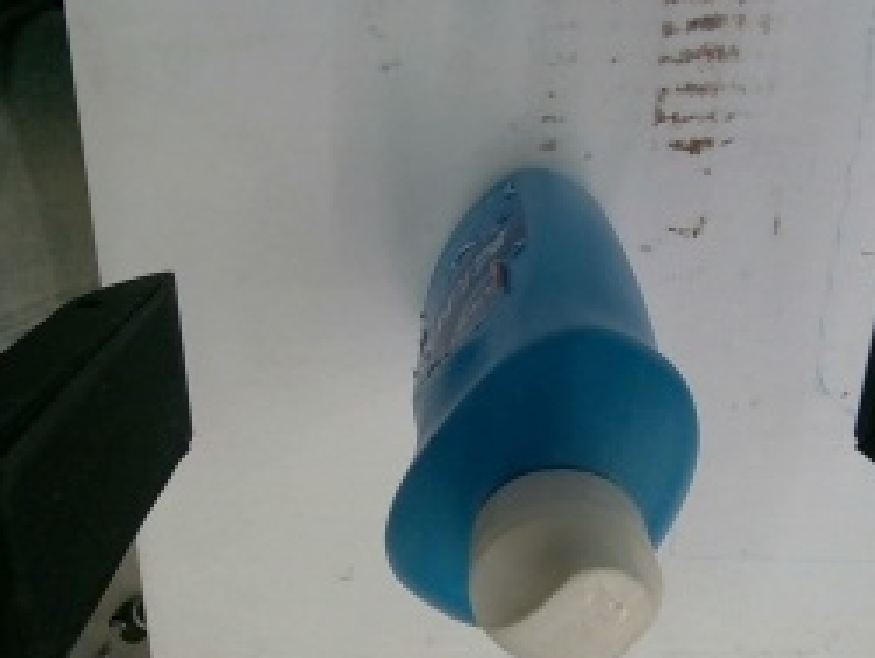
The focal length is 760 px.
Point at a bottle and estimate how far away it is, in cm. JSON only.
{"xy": [540, 491], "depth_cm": 13.2}
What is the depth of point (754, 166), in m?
0.293
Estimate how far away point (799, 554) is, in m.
0.347
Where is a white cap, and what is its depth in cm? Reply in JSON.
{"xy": [568, 579], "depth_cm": 11.7}
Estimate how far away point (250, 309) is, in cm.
32.2
